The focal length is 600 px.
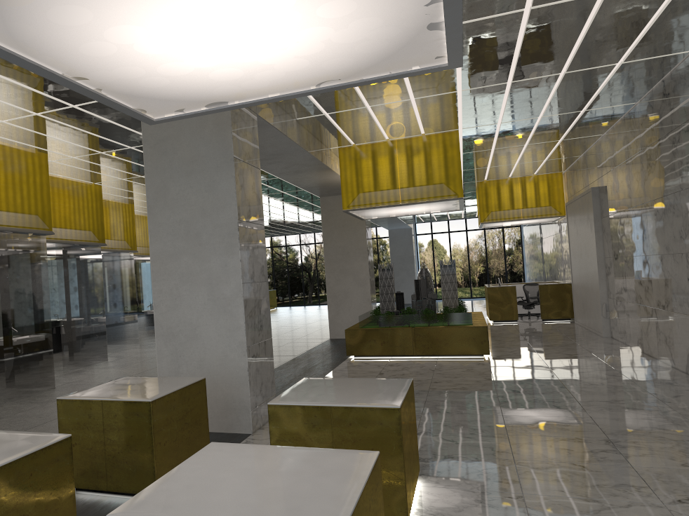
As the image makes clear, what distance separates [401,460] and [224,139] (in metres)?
5.71

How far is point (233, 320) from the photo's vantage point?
932 cm

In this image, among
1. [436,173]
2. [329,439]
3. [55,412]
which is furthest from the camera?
[436,173]

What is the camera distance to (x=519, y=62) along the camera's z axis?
11577 millimetres

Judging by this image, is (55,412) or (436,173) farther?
(436,173)

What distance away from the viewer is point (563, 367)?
15.0 m

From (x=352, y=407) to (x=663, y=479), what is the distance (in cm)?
369

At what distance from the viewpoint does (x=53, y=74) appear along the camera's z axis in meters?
4.36

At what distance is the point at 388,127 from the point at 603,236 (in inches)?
339

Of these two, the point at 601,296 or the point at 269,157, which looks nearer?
the point at 269,157

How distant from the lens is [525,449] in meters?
8.49

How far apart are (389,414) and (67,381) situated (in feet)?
39.1

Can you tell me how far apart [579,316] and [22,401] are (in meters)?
19.8

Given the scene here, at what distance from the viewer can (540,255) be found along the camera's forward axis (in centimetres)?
3664

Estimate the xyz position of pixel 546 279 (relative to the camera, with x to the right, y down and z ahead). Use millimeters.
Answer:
(10233, 1155, 34953)

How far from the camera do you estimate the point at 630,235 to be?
17.3 metres

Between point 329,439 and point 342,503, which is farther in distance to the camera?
point 329,439

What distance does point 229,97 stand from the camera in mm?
5629

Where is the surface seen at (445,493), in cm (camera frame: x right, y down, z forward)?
(104, 252, 679)

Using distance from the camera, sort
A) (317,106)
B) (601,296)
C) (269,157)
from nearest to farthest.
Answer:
(317,106) → (269,157) → (601,296)

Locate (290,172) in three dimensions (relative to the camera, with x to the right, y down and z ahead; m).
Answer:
(-1.52, -2.41, 17.12)

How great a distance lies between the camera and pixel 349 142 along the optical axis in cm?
1654

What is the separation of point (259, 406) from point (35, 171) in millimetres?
8349
